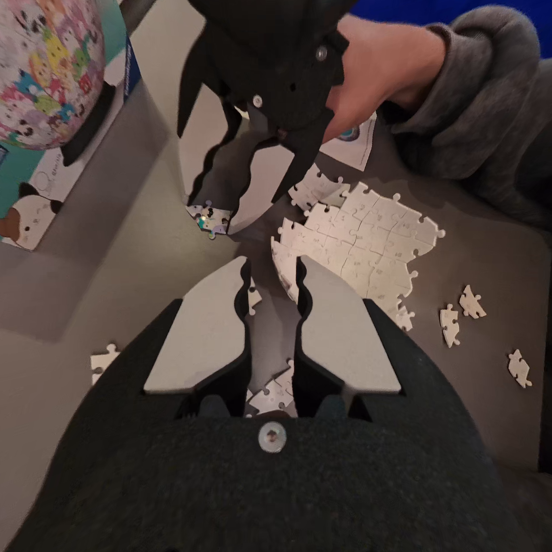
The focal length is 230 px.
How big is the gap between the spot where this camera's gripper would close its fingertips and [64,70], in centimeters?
18.8

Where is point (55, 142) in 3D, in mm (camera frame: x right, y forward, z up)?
(-158, 166, 96)

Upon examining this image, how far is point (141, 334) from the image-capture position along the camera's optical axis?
0.078 metres

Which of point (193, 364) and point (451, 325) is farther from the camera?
point (451, 325)

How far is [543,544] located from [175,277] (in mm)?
365

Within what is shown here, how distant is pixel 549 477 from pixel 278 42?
43.1cm

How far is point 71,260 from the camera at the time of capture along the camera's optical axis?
0.618ft

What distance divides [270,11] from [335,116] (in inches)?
5.19

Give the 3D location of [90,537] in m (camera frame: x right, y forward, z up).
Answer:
(-0.030, 0.037, -0.042)

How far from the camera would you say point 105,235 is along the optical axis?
0.197m

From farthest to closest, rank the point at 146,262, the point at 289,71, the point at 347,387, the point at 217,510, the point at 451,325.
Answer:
the point at 451,325 > the point at 146,262 > the point at 289,71 > the point at 347,387 > the point at 217,510

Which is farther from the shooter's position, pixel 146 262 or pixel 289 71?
pixel 146 262

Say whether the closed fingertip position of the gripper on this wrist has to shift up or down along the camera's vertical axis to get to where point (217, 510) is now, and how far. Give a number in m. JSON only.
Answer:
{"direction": "down", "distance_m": 0.050}

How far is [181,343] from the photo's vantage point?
0.244ft

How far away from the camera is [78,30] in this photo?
0.499 ft

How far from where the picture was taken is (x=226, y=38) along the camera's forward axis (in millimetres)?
129

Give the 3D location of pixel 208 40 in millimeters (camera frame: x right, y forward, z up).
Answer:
(-38, 132, 135)

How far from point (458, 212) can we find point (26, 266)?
44.9 cm

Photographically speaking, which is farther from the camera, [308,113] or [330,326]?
[308,113]

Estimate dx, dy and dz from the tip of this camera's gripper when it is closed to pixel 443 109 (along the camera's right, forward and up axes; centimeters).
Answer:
(15.6, 7.0, 14.4)

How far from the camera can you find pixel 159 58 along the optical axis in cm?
23.3

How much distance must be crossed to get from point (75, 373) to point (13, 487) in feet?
0.253

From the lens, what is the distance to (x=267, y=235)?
0.759 ft

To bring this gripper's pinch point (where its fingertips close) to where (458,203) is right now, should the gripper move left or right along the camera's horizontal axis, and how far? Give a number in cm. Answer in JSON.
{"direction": "right", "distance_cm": 23.7}

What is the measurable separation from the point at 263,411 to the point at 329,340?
0.162 metres

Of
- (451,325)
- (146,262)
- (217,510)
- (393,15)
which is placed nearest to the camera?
(217,510)

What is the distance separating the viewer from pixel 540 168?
0.267m
